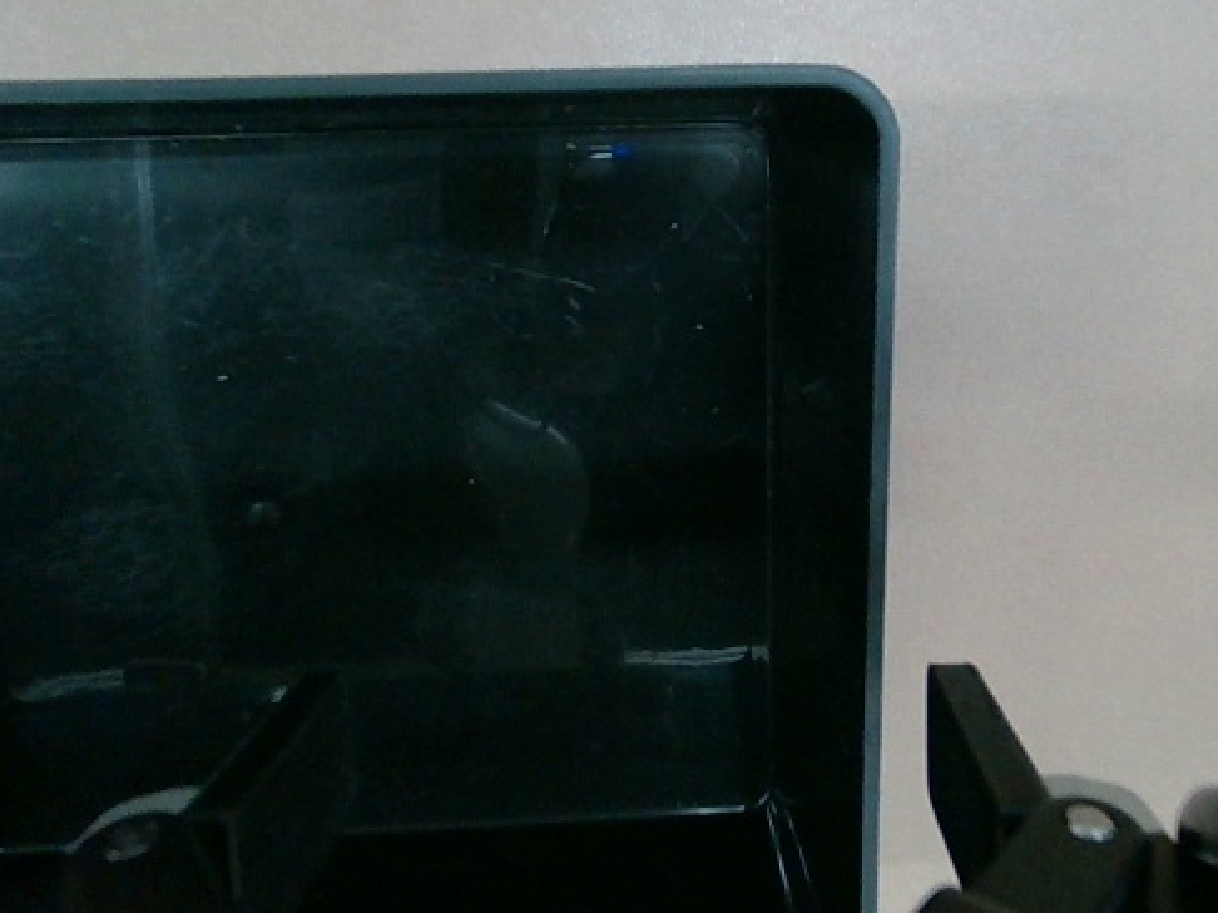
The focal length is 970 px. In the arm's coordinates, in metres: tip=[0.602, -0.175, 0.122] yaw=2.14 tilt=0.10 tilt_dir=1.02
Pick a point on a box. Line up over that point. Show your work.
Box: at (389, 447)
Spot straight below the gripper: (646, 439)
Error right in the picture ≈ -0.076 m
Error up in the picture ≈ 0.000 m
Picture right, in the arm's axes = (cos(yaw), sin(yaw)) = (cos(2.14), sin(2.14)) = (-0.539, 0.842)
Picture up, in the arm's axes = (-sin(yaw), cos(yaw)) = (-0.842, -0.539)
Move = error right × picture right + error up × picture up = -0.076 × (-0.539, 0.842) + 0.000 × (-0.842, -0.539) = (0.041, -0.064) m
Target = tip + move = (0.602, -0.175) + (0.041, -0.064) = (0.643, -0.239) m
Distance to move = √(0.041² + (-0.064)²) = 0.076 m
Lined up already (within 0.02 m)? 0.076 ≥ 0.02, so no
